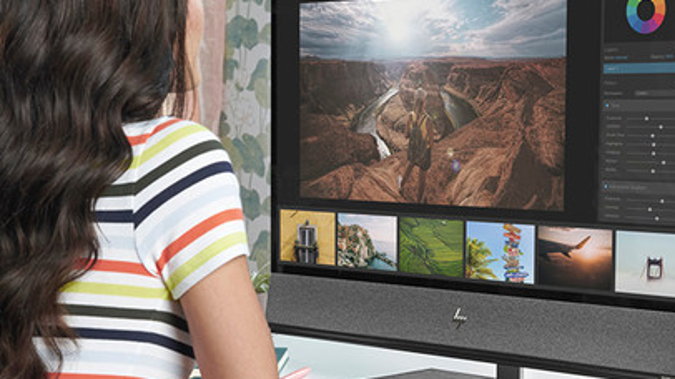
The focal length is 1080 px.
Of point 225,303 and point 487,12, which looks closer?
point 225,303

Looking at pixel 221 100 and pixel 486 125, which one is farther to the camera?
pixel 221 100

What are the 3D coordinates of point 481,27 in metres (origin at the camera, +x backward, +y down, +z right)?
(-1.41, -0.21, 0.19)

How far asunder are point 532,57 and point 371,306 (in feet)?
1.39

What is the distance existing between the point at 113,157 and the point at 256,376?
229 mm

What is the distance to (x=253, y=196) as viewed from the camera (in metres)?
3.74

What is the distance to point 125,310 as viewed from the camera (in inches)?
37.3

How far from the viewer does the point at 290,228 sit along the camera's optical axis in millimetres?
1632

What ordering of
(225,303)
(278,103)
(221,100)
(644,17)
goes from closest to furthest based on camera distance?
(225,303)
(644,17)
(278,103)
(221,100)

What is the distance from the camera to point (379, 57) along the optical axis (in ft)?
4.94

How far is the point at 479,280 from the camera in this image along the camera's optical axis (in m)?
1.43

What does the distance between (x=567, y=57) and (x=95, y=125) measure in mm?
625

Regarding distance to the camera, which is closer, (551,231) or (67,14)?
(67,14)

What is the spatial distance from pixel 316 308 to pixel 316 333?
1.5 inches

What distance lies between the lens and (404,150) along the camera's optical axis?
148 cm

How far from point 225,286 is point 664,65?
2.04 feet

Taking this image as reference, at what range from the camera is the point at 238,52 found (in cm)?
382

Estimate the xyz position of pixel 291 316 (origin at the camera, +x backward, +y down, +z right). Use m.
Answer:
(-1.62, 0.19, -0.07)

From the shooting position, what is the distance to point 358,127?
1.53 metres

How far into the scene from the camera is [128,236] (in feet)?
3.08

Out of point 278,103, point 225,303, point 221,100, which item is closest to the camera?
point 225,303

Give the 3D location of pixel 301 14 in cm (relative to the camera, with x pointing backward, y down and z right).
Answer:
(-159, -26, -5)
